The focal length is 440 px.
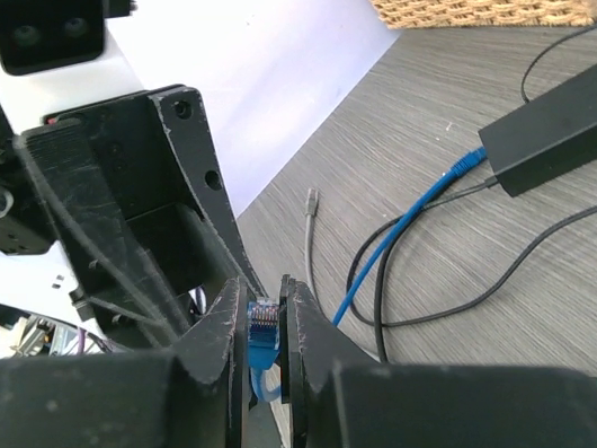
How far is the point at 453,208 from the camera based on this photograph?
416mm

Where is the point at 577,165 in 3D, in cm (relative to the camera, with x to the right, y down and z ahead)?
(21.4, -4.5, 34.7)

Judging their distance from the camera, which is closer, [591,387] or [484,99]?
[591,387]

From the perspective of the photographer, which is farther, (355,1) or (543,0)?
(355,1)

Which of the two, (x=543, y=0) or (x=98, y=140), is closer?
(x=98, y=140)

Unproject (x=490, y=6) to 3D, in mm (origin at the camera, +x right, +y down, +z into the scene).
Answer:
(210, -239, 497)

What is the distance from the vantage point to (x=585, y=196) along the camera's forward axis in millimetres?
333

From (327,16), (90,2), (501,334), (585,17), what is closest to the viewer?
(90,2)

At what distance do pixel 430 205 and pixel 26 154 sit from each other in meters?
0.356

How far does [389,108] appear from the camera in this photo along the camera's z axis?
1.919 ft

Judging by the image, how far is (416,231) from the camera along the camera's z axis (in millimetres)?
432

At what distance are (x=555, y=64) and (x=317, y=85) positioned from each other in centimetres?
37.9

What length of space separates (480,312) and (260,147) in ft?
1.627

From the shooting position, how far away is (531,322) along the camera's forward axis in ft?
1.015

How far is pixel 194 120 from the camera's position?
0.621ft

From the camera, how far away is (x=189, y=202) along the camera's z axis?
188 millimetres

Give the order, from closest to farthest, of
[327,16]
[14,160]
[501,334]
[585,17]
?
[14,160] → [501,334] → [585,17] → [327,16]

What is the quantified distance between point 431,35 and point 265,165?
1.058 feet

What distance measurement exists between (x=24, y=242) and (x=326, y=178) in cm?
38.9

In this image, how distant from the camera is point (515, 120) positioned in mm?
369

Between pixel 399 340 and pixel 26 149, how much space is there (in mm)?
314

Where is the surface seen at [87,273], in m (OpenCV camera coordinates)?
(-0.091, 0.021, 0.185)

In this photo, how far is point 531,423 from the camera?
3.1 cm
